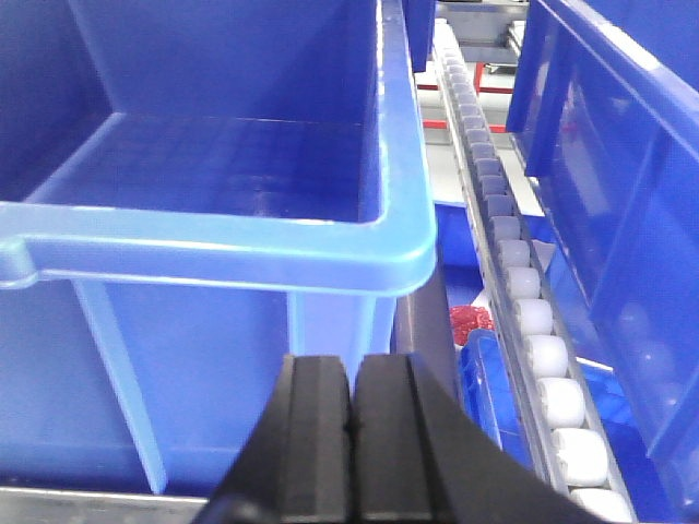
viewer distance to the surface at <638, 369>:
0.327 m
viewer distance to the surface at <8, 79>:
0.474 m
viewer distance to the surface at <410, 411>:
0.092 m
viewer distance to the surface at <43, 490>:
0.264 m
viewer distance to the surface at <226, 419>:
0.231 m
